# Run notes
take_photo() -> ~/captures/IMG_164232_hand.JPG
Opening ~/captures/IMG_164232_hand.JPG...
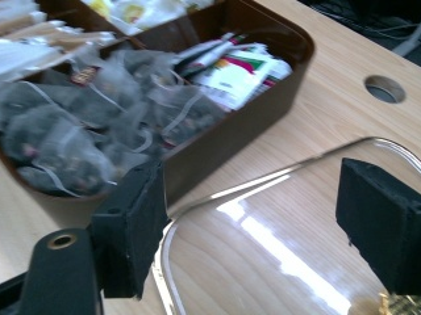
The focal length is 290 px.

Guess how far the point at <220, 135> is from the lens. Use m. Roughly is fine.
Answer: 0.20 metres.
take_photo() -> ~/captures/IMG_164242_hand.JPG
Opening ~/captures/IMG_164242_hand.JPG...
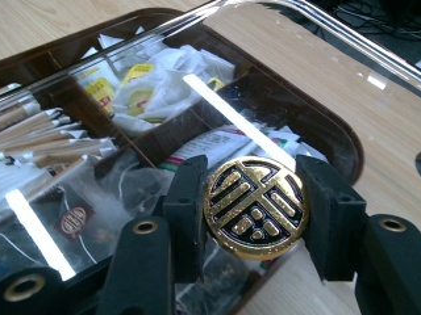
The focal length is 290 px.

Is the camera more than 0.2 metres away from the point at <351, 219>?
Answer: Nope.
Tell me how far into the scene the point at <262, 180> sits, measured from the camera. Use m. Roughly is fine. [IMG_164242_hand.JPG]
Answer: 0.09 metres.
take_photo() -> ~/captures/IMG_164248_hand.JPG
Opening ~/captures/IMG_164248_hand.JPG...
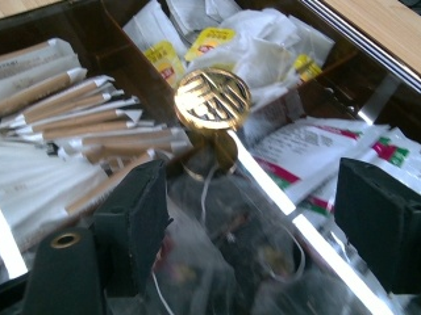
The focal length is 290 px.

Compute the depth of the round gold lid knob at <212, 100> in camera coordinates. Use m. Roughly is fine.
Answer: 0.14 metres.
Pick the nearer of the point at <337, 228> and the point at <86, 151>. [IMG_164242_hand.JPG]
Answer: The point at <337, 228>.
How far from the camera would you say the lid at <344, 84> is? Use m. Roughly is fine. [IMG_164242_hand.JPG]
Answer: 0.33 metres.
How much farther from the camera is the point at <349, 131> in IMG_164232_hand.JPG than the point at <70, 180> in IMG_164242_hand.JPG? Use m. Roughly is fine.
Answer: 0.09 metres.
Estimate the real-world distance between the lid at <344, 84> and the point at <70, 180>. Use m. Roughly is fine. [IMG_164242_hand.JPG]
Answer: 0.30 metres.
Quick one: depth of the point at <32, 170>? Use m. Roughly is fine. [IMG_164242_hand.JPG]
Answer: 0.19 metres.
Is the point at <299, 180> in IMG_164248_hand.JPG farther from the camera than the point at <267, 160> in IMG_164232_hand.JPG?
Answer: Nope.
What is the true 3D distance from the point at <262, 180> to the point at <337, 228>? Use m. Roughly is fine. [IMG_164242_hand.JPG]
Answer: 0.03 metres.
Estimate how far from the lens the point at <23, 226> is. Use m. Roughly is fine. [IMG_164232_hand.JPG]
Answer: 0.20 metres.
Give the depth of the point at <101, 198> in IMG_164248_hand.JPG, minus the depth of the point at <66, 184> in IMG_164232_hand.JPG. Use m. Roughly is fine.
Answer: -0.03 metres.
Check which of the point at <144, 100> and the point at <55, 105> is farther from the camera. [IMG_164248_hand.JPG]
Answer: The point at <144, 100>.
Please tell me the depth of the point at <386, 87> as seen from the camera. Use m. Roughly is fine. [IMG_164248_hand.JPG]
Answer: 0.18 metres.
